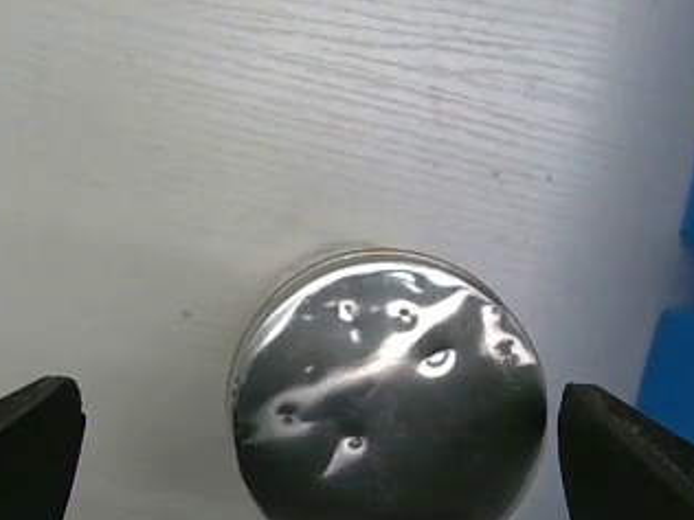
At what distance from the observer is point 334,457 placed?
149 mm

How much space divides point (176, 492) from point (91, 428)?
0.121ft

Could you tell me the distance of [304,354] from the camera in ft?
0.49

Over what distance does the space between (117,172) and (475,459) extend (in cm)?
18.6

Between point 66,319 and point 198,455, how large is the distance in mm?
65

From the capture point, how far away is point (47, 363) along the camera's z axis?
29.4cm

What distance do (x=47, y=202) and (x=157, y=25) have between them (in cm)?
7.0

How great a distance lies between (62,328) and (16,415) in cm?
17.9

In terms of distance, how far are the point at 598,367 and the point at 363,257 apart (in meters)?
0.18

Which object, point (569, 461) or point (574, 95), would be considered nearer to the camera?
point (569, 461)

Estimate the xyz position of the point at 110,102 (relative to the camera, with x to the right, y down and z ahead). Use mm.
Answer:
(-79, -53, 292)

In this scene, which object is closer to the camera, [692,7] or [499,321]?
[499,321]

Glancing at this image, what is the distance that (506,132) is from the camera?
0.979ft

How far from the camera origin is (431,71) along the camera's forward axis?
296 mm

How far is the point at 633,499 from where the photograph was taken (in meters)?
0.11

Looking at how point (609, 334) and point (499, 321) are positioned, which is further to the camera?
point (609, 334)

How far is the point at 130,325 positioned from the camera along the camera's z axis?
29.4cm

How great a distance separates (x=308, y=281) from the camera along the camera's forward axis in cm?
15.2

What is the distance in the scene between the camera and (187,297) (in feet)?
0.97

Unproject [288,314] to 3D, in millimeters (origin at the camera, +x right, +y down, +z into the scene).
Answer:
(-10, 10, 150)

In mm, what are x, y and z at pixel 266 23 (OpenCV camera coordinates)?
(-27, -79, 293)
